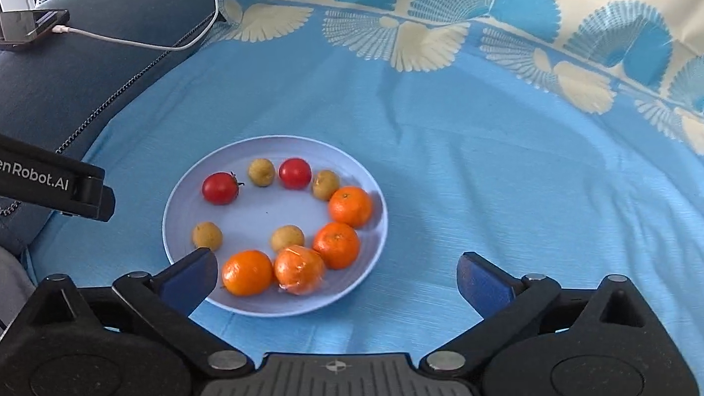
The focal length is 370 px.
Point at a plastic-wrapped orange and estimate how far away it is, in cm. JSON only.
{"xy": [298, 266], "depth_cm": 26.1}
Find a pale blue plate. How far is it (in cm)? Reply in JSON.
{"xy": [260, 210], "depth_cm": 33.2}
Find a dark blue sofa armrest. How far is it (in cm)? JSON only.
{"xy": [50, 96], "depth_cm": 30.3}
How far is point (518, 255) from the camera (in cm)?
30.4
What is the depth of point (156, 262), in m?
0.286
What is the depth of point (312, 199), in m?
0.341
